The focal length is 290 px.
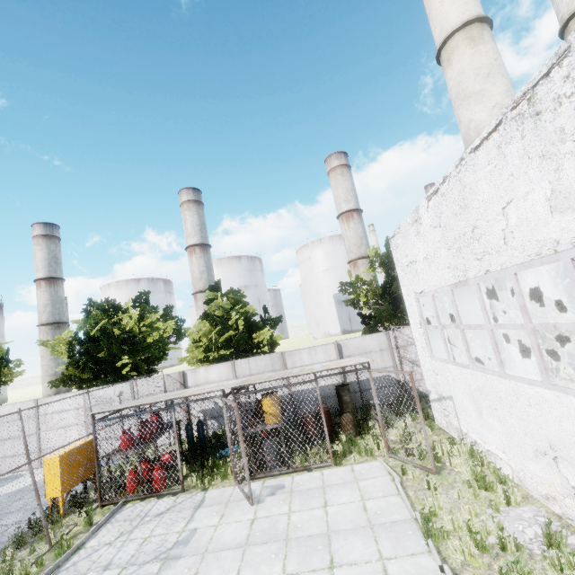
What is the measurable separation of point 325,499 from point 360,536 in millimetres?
1770

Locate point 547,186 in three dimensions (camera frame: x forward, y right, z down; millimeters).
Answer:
(4750, 4297, -1670)

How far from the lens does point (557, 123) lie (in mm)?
4383

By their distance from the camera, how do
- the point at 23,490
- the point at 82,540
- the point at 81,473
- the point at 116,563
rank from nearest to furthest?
the point at 116,563
the point at 82,540
the point at 81,473
the point at 23,490

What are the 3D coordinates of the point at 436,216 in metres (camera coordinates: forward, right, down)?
(8.43, 4.36, -2.09)

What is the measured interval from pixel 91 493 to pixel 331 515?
31.9 ft

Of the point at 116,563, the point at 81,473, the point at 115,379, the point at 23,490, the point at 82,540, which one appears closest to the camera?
the point at 116,563

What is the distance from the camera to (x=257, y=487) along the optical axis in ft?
30.9

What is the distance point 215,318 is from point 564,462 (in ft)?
54.5

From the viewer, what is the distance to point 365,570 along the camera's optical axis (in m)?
5.55

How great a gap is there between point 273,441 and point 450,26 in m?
22.1

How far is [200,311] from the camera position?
63.3 metres

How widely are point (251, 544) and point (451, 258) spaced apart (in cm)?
894

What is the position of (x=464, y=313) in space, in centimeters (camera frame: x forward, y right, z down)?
(1202, 738, 107)

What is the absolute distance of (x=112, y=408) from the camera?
35.4ft

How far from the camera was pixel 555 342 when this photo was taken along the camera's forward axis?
458 inches

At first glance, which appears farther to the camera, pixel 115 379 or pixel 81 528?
pixel 115 379

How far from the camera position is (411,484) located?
26.2ft

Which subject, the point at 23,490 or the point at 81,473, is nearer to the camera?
the point at 81,473

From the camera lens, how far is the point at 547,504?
6242 mm

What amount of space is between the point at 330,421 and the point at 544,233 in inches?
423

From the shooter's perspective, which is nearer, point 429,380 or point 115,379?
point 429,380

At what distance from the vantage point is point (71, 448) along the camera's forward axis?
421 inches
